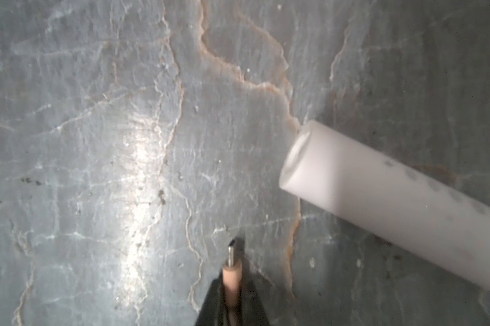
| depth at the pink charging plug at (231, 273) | 8 centimetres |
